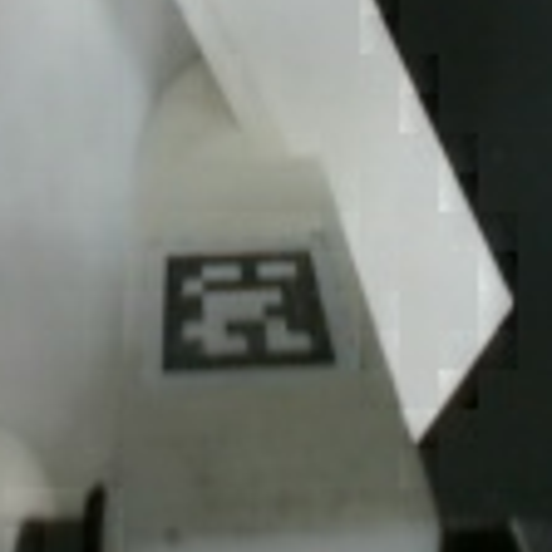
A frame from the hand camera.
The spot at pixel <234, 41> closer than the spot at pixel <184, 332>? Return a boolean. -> False
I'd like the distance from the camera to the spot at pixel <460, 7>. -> 16.8 cm.
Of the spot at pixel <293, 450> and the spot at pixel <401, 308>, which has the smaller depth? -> The spot at pixel <293, 450>.
